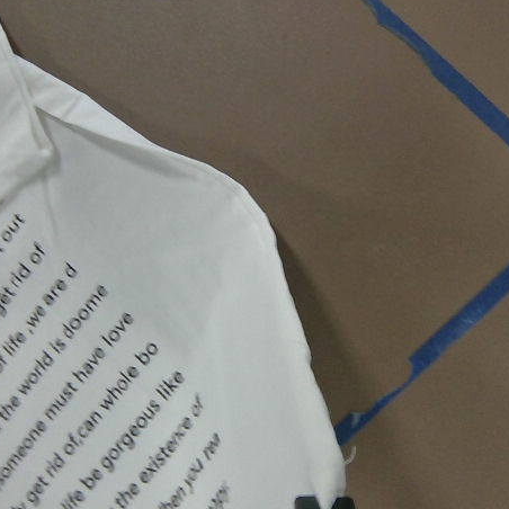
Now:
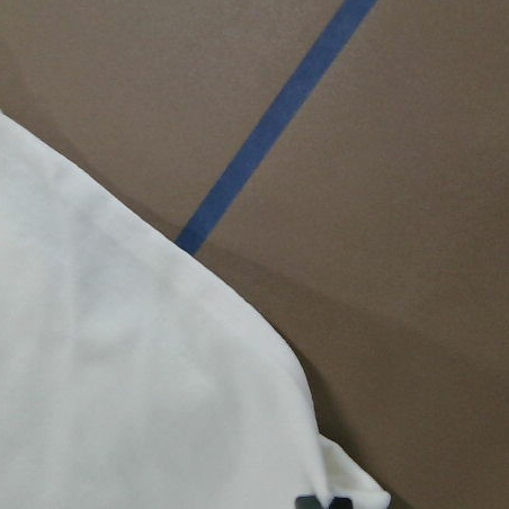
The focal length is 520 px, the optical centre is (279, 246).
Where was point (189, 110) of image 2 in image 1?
out of view
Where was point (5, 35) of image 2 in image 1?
out of view
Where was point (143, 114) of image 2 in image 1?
out of view
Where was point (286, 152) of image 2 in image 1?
out of view
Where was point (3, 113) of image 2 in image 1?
out of view
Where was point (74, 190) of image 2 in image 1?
out of view
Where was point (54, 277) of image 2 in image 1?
out of view
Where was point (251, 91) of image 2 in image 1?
out of view
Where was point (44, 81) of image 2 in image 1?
out of view
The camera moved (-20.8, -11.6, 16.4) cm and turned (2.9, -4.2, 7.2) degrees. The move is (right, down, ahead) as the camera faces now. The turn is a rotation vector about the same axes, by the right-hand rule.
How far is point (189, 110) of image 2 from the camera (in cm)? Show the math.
Match in image 1: out of view, so can't triangulate
Estimated depth ≈ 20.4 cm
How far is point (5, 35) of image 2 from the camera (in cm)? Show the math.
Match in image 1: out of view, so can't triangulate
Estimated depth ≈ 22.8 cm
